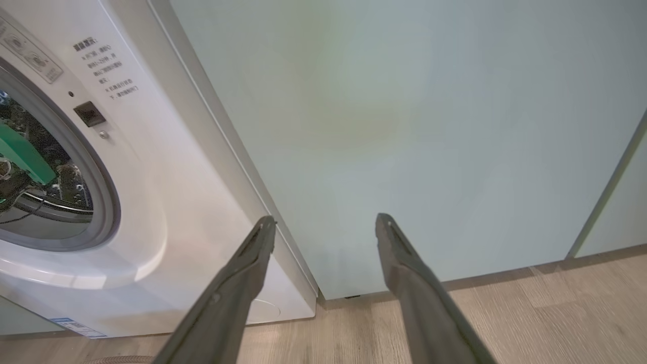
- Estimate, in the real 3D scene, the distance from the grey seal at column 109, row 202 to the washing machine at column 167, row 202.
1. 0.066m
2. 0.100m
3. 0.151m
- 2. 0.100m
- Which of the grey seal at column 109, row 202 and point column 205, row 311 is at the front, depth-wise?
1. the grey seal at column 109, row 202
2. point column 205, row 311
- 2. point column 205, row 311
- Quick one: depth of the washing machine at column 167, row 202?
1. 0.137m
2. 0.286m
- 2. 0.286m
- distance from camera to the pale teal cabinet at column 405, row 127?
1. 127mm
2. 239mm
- 2. 239mm
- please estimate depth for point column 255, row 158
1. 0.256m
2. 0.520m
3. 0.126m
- 1. 0.256m
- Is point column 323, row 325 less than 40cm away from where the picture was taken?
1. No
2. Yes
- 1. No
